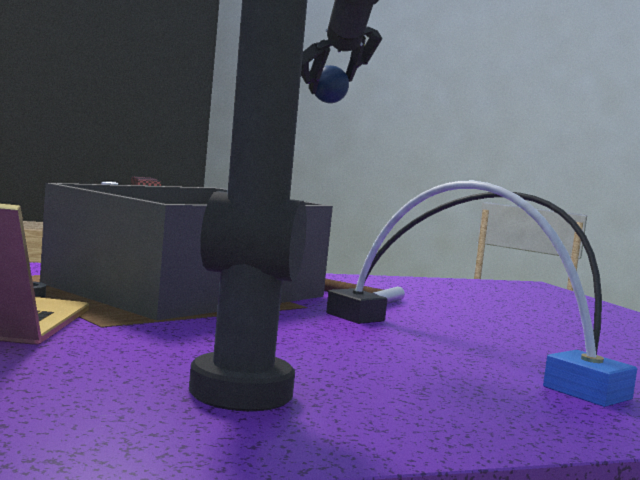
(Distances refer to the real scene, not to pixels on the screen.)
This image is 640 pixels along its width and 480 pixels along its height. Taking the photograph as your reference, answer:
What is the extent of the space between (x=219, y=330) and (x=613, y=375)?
48.1 cm

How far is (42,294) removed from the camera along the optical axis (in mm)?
1234

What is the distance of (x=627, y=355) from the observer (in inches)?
49.68

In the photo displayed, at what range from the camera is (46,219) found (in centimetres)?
133.4

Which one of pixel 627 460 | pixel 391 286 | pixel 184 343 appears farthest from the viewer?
pixel 391 286

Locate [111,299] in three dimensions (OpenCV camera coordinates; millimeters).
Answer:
(-322, 92, 1234)

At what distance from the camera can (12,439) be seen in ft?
2.275

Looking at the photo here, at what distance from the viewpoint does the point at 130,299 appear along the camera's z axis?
1.206 metres

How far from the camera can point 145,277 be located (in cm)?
118.3

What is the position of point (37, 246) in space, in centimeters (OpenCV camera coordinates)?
(-100.6, 2.3, 285.0)

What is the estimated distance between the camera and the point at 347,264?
509.2cm

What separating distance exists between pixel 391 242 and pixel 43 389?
0.647 meters

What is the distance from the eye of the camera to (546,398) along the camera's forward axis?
0.980 meters

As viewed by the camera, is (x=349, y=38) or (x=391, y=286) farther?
(x=391, y=286)

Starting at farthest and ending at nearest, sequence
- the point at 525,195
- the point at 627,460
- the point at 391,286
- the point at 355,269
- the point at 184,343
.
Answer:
the point at 355,269
the point at 391,286
the point at 525,195
the point at 184,343
the point at 627,460

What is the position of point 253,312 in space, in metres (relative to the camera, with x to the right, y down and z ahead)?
(-0.069, 0.075, 0.833)

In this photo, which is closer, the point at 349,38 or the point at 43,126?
the point at 349,38

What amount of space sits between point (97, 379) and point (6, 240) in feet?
0.609

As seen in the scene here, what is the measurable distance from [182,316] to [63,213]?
0.917ft

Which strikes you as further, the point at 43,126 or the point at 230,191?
the point at 43,126

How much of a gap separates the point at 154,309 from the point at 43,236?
0.297 metres

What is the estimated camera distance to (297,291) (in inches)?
56.00

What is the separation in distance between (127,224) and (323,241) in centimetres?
39.2
